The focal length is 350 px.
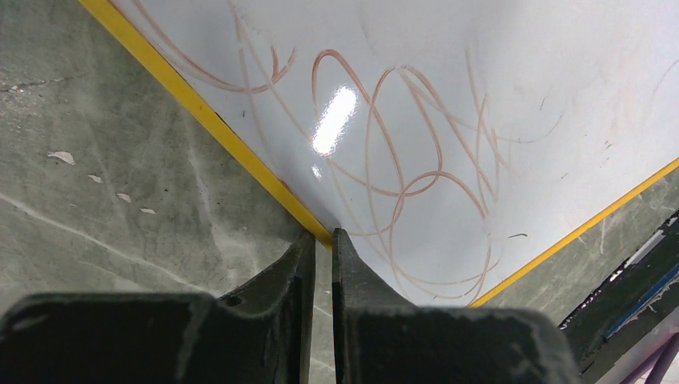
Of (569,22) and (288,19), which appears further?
(569,22)

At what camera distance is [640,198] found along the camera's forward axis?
214 millimetres

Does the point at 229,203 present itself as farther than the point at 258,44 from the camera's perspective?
Yes

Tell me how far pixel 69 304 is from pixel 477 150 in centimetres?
15.3

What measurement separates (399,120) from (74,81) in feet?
0.351

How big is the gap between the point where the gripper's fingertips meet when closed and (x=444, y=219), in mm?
61

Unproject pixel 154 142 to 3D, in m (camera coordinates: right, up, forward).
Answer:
(-0.061, 0.017, 0.114)

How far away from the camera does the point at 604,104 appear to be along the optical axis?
0.163 metres

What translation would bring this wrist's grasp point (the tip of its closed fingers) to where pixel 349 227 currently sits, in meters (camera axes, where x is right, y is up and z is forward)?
(0.011, 0.003, 0.004)

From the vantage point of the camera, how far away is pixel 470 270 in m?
0.194

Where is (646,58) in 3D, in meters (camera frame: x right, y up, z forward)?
(0.141, 0.062, 0.157)

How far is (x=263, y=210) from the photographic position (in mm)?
139

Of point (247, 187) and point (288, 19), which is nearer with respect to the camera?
point (288, 19)

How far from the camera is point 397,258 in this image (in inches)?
6.77

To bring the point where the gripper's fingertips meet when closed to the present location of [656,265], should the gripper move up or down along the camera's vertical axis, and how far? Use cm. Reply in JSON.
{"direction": "down", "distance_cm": 3.6}

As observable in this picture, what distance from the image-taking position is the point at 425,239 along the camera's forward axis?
17.1 centimetres

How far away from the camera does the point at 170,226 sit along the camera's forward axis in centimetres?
13.0

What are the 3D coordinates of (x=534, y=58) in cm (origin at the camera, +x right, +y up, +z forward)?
(8.0, 5.5, 13.9)

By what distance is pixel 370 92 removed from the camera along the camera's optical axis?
0.126 m

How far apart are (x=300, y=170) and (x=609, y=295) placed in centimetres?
27.2

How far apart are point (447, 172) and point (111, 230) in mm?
137

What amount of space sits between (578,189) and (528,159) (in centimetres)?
4.8

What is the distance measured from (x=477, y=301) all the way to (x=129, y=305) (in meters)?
0.214

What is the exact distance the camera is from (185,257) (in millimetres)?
139

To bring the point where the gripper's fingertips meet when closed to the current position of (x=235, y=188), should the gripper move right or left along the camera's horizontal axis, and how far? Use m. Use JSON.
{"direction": "left", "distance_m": 0.033}
